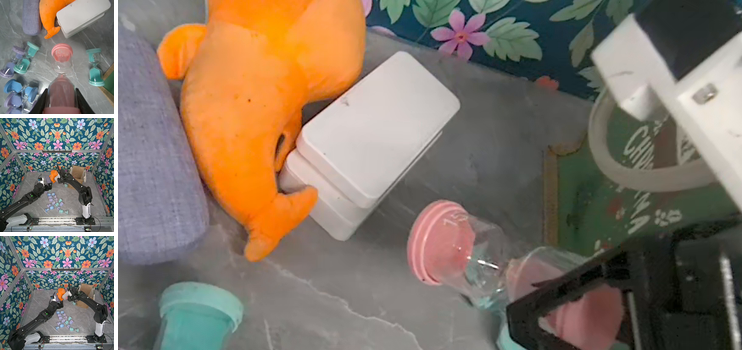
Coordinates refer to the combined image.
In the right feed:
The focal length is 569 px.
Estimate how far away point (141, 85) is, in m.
0.344
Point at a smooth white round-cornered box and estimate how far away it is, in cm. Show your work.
Pixel: (372, 136)
Endpoints: (327, 106), (404, 175)
Size in pixels = √((404 - 327)² + (175 - 106)²) = 103 px
Physical size ≈ 6.7 cm
Depth = focal length · physical size / size in pixels = 569 · 6.7 / 103 = 37.0 cm
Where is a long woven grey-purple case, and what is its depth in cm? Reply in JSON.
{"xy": [130, 145], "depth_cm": 32.1}
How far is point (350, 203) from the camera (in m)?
0.376
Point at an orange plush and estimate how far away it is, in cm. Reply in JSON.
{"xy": [266, 74], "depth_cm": 36.1}
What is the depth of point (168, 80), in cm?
37.2
